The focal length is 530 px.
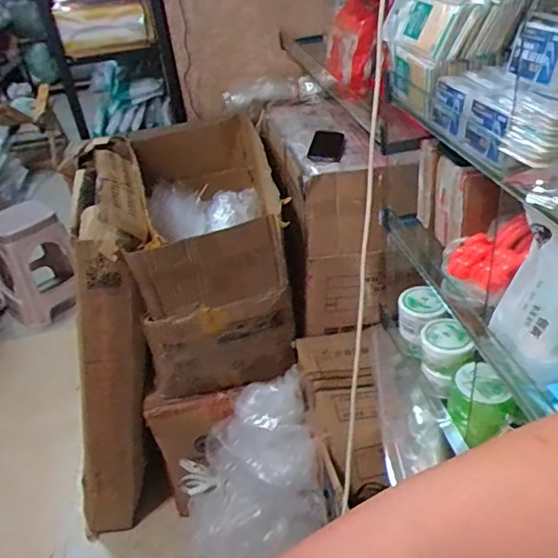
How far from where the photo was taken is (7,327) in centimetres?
245.5

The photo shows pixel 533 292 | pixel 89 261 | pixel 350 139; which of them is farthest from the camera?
pixel 350 139

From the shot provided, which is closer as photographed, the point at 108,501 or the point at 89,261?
the point at 89,261

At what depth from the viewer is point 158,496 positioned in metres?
1.566

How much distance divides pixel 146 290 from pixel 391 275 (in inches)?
22.00

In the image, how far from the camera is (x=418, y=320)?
39.99 inches

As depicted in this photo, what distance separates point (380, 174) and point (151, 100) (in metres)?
1.002

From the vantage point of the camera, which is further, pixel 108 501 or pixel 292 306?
pixel 108 501

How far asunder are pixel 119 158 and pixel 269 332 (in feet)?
2.105

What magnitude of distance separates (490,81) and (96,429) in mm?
1220

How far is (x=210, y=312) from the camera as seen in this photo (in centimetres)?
122.3

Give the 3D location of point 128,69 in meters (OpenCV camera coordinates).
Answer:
(-0.662, -0.923, 2.345)

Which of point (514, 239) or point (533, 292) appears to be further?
point (514, 239)

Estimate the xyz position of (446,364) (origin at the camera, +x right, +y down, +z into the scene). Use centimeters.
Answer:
(29.4, 15.0, 93.6)

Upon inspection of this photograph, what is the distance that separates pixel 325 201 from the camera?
1.176 m

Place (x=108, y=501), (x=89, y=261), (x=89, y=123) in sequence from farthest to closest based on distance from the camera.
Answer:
(x=89, y=123) > (x=108, y=501) > (x=89, y=261)

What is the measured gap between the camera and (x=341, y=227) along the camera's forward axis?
1.224m

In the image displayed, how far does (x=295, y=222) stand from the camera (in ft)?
3.836

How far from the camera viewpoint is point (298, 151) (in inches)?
48.84

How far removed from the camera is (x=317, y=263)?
123.7 centimetres

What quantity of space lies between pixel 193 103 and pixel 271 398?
106.7cm

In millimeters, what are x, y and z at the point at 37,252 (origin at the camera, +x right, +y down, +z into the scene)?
(-1180, -128, 2604)

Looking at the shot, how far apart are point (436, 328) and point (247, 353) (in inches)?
19.86
